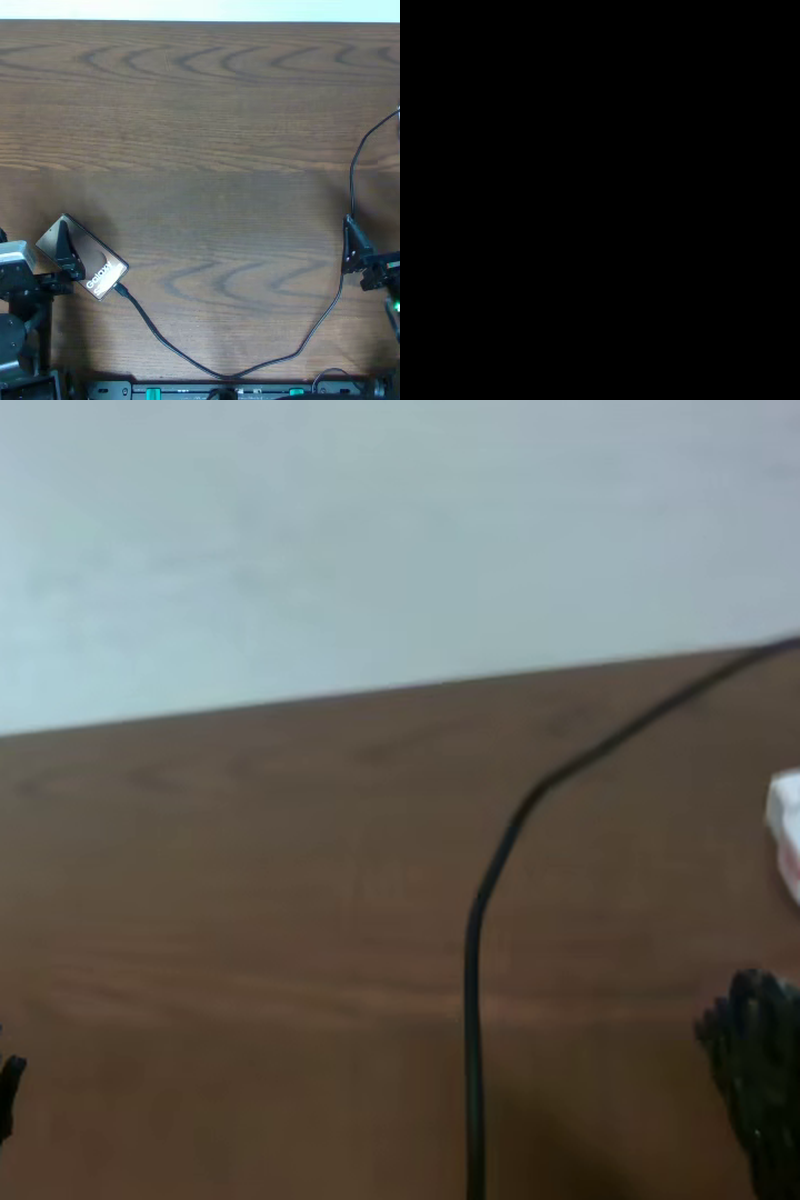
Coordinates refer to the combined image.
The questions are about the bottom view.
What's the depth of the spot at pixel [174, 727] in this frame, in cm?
64.9 cm.
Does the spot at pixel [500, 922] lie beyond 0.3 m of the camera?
Yes.
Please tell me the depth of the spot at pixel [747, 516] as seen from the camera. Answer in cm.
53.2 cm.
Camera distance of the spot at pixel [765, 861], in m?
0.390 m.
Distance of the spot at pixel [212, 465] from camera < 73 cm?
Yes.
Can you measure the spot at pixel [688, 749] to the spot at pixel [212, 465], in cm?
40.5 cm.
